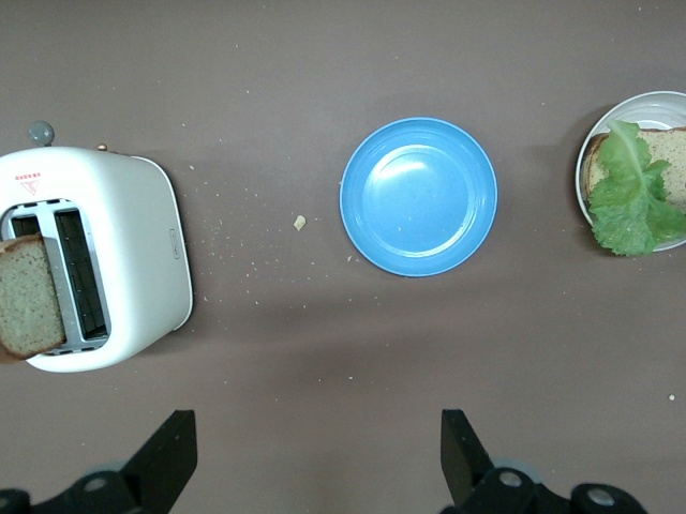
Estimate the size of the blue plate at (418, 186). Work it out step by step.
Physical size ≈ 19.9 cm
Edge pixels: (418, 118), (418, 275)
Size in the image = 275 - 118 = 157 px
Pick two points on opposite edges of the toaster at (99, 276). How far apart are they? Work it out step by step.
Physical size ≈ 21.1 cm
Edge pixels: (74, 148), (117, 362)
Size in the image = √((117 - 74)² + (362 - 148)²) = 218 px
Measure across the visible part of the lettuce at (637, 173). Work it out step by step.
Physical size ≈ 15.8 cm
Edge pixels: (637, 124), (637, 254)
Size in the image = 254 - 124 = 130 px
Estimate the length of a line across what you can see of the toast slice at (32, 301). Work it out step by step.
Physical size ≈ 11.3 cm
Edge pixels: (32, 235), (32, 356)
Size in the image = 356 - 235 = 121 px
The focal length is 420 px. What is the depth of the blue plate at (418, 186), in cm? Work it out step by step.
Distance = focal length × physical size / size in the image = 420 × 19.9 / 157 = 53.2 cm
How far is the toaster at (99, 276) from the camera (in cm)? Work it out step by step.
Distance = focal length × physical size / size in the image = 420 × 21.1 / 218 = 40.7 cm
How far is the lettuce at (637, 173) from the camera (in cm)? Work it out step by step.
Distance = focal length × physical size / size in the image = 420 × 15.8 / 130 = 51.0 cm
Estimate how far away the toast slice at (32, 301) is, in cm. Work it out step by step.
Distance = focal length × physical size / size in the image = 420 × 11.3 / 121 = 39.2 cm
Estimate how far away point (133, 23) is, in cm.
51.6
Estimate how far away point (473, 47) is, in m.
0.522
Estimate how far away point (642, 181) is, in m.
0.492
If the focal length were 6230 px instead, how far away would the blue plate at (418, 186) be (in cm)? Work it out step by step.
Distance = focal length × physical size / size in the image = 6230 × 19.9 / 157 = 789.7 cm
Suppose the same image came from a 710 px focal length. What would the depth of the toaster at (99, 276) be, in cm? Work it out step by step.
Distance = focal length × physical size / size in the image = 710 × 21.1 / 218 = 68.7 cm
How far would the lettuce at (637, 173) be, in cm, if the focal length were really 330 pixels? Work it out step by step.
Distance = focal length × physical size / size in the image = 330 × 15.8 / 130 = 40.1 cm
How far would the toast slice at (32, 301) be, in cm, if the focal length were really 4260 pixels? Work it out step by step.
Distance = focal length × physical size / size in the image = 4260 × 11.3 / 121 = 397.8 cm
